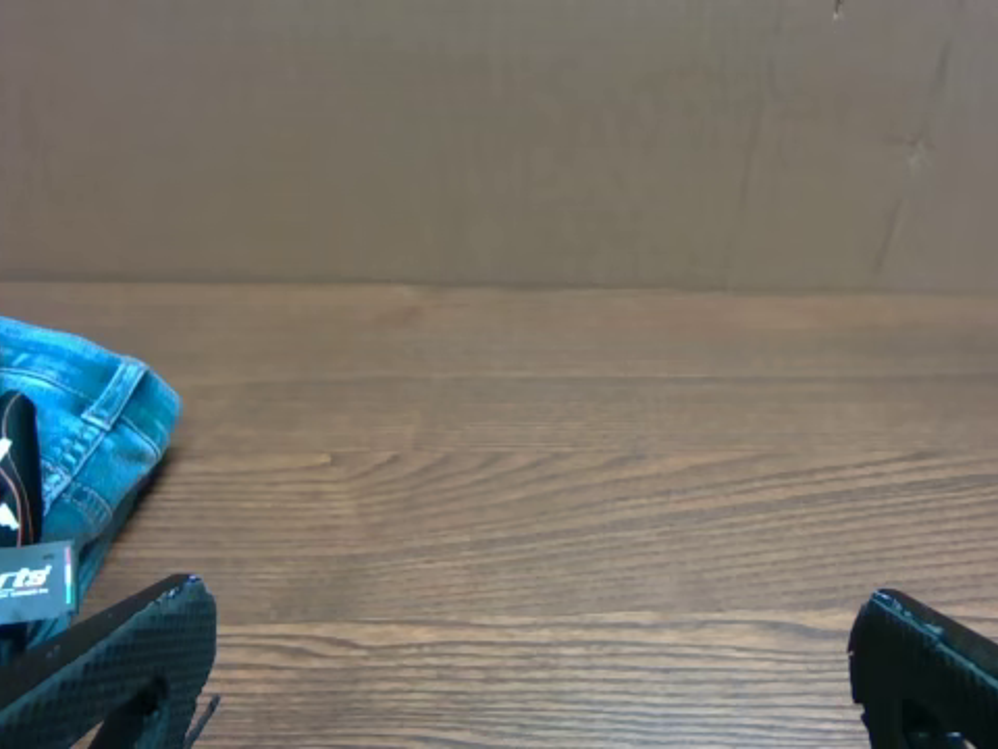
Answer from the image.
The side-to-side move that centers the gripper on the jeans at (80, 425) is 21.1 cm to the left.
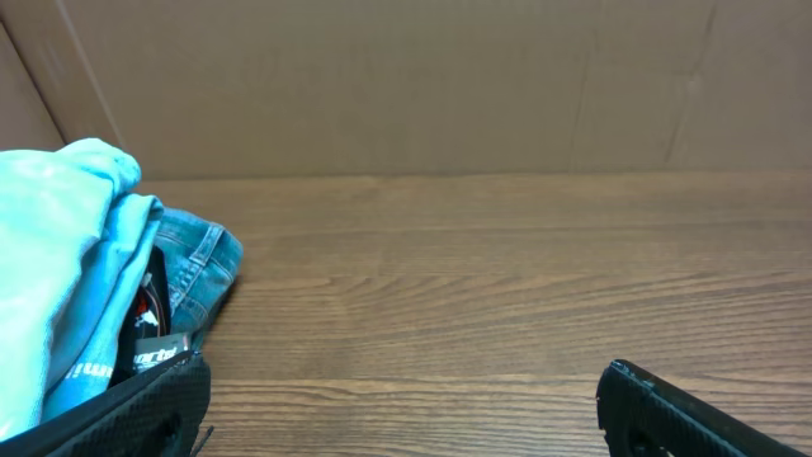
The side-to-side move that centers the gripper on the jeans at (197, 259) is 17.1 cm to the left.
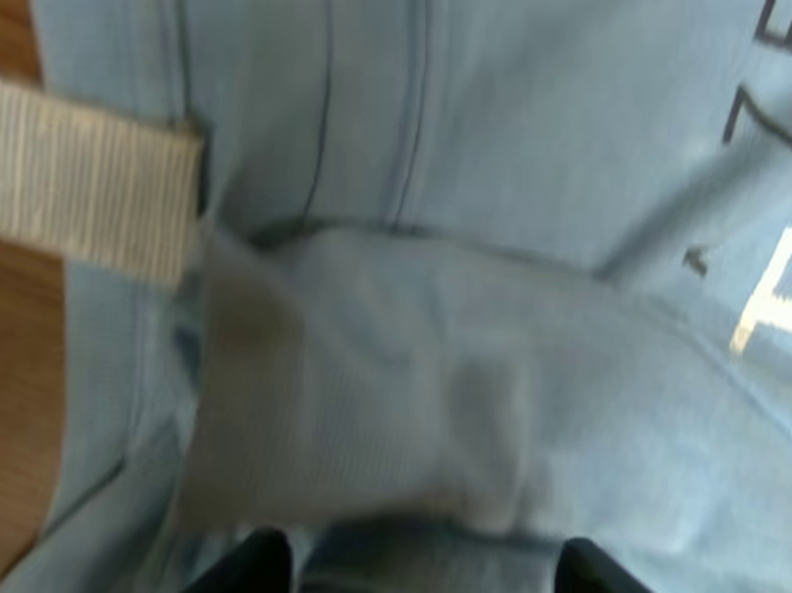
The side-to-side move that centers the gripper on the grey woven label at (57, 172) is 6.5 cm to the left.
